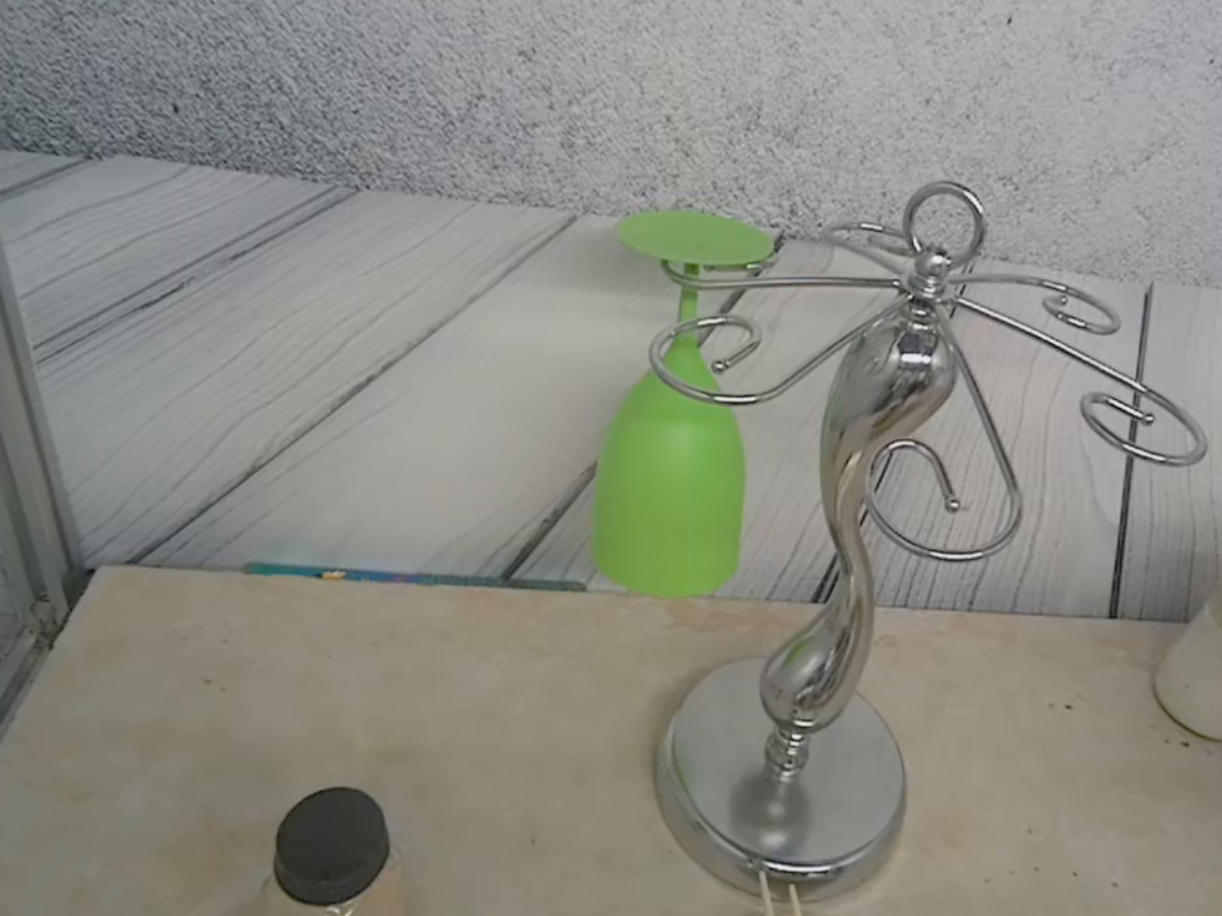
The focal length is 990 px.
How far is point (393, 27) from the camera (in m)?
0.508
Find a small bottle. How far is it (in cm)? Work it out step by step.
Position in the image: (339, 899)
Opposite edges: (264, 911), (407, 901)
Size in the image = sqrt((407 - 264)**2 + (911 - 901)**2) = 143 px
Physical size ~ 5.6 cm
Distance = focal length * physical size / size in the image = 990 * 5.6 / 143 = 38.8 cm
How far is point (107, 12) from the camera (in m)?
0.488
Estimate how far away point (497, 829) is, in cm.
52.8
